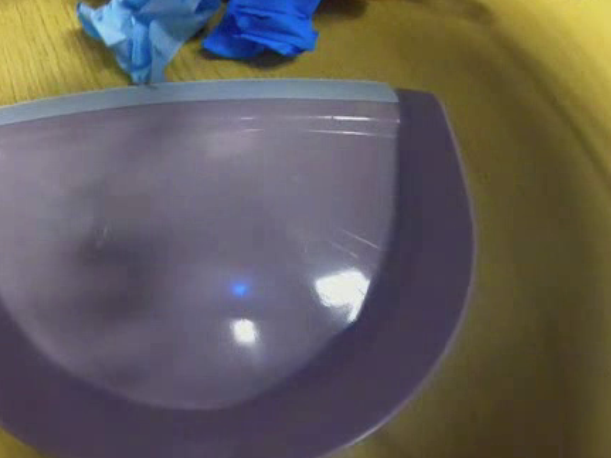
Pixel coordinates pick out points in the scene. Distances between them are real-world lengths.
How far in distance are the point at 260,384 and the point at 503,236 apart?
0.145 m

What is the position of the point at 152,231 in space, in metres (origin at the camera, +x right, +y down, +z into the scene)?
(-0.053, 0.000, 0.152)

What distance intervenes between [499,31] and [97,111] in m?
0.240

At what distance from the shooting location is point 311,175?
0.552 feet

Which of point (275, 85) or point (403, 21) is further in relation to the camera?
point (403, 21)

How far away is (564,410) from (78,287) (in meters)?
0.252

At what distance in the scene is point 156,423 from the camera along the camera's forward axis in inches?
4.98

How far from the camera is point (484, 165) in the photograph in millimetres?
217

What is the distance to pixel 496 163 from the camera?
0.219 meters

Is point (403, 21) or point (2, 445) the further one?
point (403, 21)

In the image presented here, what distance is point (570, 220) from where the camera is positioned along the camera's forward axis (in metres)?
0.226

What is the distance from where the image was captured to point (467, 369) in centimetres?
19.4

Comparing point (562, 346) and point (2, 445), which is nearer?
point (2, 445)

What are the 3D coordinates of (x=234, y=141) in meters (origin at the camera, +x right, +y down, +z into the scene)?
(-0.024, -0.037, 0.162)

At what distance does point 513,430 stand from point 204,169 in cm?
20.2

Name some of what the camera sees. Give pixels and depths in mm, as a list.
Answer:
- worktop (564,257): 220 mm
- dustpan (197,270): 153 mm

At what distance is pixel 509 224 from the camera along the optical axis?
21.4 centimetres

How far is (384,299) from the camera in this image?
0.523 ft
